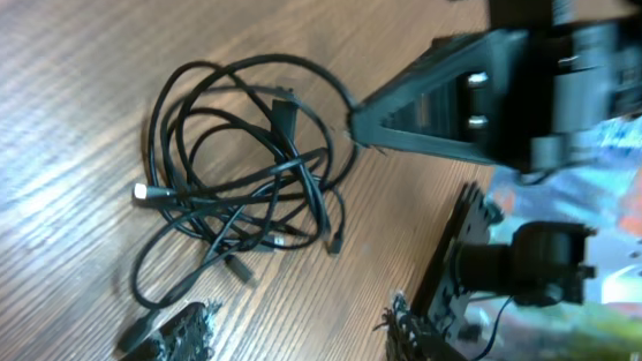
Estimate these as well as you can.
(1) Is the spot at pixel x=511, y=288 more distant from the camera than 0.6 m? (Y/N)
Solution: N
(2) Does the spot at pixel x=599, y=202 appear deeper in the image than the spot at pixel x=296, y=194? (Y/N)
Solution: Y
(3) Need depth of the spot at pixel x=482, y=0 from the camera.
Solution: 0.777 m
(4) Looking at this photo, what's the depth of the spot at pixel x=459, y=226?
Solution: 0.532 m
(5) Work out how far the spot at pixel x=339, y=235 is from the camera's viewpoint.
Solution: 0.403 m
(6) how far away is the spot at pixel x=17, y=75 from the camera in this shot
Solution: 0.231 m
